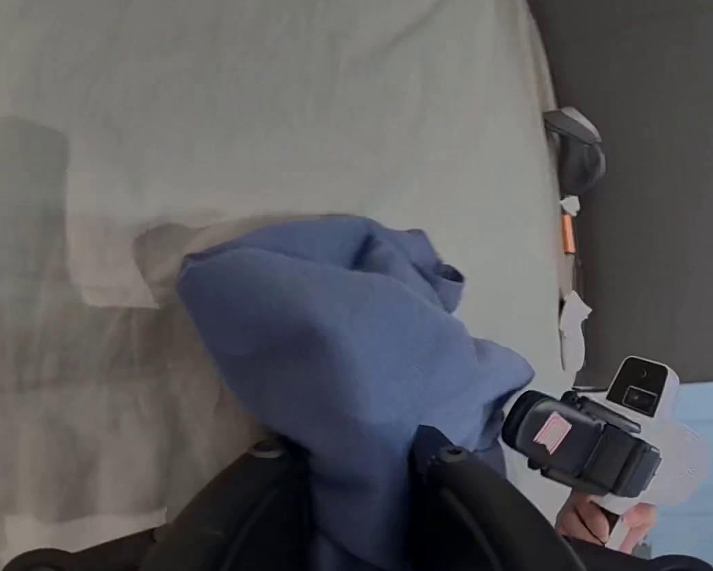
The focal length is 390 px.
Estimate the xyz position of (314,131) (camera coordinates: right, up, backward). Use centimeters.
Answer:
(-1.9, 6.8, -16.4)

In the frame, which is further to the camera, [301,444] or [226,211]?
[226,211]

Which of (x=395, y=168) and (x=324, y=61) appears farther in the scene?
(x=395, y=168)

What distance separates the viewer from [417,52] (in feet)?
0.800

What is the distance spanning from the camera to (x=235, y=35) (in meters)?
0.129

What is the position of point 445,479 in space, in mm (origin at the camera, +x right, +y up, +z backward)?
(20, -46, -82)

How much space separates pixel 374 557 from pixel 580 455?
0.519 feet

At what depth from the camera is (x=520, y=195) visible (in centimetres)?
41.2

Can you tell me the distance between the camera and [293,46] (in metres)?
0.154

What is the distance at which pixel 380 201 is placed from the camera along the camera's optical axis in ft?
0.662

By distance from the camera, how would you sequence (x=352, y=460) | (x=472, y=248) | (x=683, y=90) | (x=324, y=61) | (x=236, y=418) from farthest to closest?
(x=683, y=90) → (x=472, y=248) → (x=324, y=61) → (x=236, y=418) → (x=352, y=460)

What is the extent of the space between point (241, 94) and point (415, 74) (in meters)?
0.154

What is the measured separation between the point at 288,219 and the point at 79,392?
0.099m

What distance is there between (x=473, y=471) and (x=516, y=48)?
2.049ft

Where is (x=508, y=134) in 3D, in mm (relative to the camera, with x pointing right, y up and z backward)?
(174, 171, -399)

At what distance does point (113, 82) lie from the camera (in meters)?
0.095

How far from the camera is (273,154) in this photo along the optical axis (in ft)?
0.480

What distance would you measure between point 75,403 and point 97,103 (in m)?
0.087

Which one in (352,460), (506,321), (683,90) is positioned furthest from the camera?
(683,90)

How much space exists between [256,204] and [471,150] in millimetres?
230

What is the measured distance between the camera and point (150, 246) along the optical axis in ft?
0.354

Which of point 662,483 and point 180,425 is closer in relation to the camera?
point 180,425

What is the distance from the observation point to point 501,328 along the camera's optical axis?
34.2 centimetres
